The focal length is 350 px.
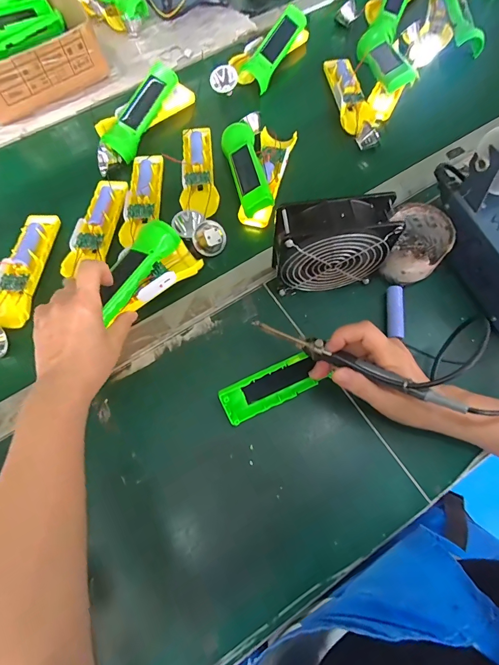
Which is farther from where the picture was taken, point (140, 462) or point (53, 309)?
point (140, 462)

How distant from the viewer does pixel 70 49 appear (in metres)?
0.535

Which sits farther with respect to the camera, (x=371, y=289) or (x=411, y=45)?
(x=411, y=45)

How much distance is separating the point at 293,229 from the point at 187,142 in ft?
0.964

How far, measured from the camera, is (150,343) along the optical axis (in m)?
0.413

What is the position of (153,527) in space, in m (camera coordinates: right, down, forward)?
(-0.097, 0.197, 0.348)

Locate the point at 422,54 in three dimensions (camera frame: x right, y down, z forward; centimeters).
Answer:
(28.7, -46.0, 57.2)

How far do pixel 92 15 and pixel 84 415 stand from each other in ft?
2.604

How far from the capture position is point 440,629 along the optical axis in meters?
0.205

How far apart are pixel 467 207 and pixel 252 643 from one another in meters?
0.487

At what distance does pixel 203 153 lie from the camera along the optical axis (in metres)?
0.501

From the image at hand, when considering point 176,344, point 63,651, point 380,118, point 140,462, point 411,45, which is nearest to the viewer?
point 63,651

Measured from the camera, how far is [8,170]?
0.717m

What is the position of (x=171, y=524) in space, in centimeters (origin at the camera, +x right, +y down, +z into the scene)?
(-7.9, 19.5, 35.2)

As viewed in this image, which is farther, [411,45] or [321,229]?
[411,45]

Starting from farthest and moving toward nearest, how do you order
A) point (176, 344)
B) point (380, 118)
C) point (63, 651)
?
point (380, 118) > point (176, 344) > point (63, 651)

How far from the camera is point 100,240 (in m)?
0.440

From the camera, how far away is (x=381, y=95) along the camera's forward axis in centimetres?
53.6

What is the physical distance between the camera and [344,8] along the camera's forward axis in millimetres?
613

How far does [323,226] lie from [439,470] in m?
0.275

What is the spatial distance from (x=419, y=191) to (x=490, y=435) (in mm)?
331

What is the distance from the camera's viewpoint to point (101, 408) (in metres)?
0.383

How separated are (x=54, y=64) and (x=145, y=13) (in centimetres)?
24.6
